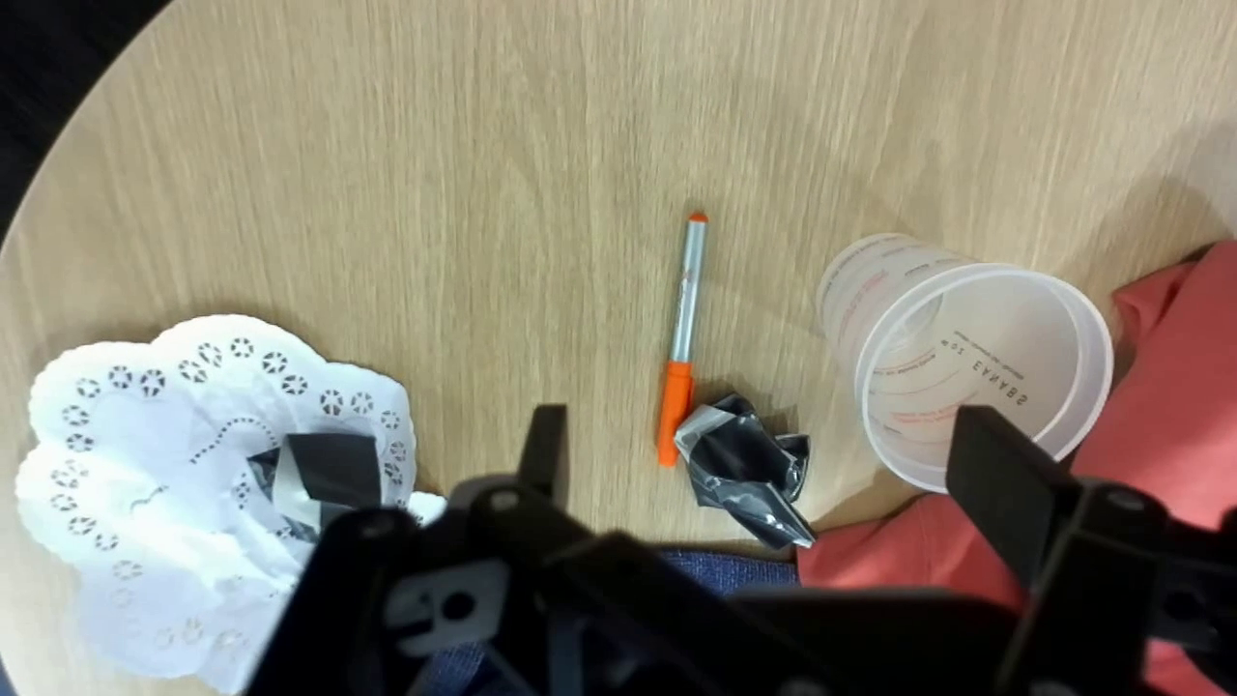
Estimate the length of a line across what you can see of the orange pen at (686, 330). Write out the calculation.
Real size ≈ 13.7 cm
Endpoints: (667, 466), (703, 214)
Apparent size = √((703 − 667)² + (466 − 214)²) = 255 px
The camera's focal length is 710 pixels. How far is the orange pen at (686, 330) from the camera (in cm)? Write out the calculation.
Distance from the camera = focal length × real size ÷ apparent size = 710 × 13.7 ÷ 255 = 38.1 cm
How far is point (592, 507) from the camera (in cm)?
40.0
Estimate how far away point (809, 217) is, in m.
0.347
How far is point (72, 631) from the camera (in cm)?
42.2
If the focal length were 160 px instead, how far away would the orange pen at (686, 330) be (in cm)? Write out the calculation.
Distance from the camera = focal length × real size ÷ apparent size = 160 × 13.7 ÷ 255 = 8.6 cm
